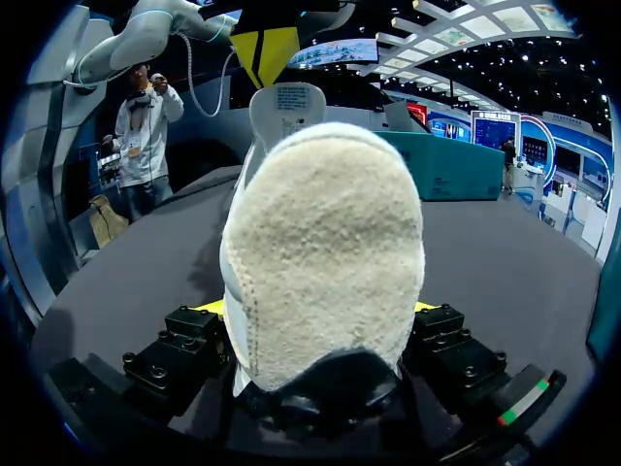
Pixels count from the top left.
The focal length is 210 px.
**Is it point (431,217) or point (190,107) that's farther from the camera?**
point (190,107)

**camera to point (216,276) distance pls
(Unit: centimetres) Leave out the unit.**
18.2

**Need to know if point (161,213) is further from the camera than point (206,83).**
no

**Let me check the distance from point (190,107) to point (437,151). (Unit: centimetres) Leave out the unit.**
291.4

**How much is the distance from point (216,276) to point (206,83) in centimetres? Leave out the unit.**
298.1

